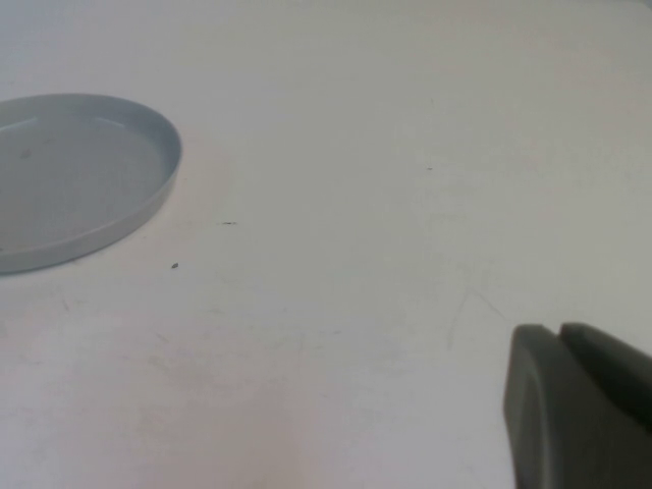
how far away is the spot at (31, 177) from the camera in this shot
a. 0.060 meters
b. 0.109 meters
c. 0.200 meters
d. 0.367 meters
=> d. 0.367 meters
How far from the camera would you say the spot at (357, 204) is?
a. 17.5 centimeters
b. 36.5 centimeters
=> b. 36.5 centimeters
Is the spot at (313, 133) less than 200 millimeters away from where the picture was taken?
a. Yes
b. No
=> b. No
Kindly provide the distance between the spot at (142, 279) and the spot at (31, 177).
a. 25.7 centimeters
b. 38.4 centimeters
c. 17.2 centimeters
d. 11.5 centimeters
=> d. 11.5 centimeters
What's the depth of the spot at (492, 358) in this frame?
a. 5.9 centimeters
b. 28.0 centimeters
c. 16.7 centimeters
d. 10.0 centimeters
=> b. 28.0 centimeters
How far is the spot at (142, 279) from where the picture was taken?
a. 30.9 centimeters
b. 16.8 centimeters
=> a. 30.9 centimeters
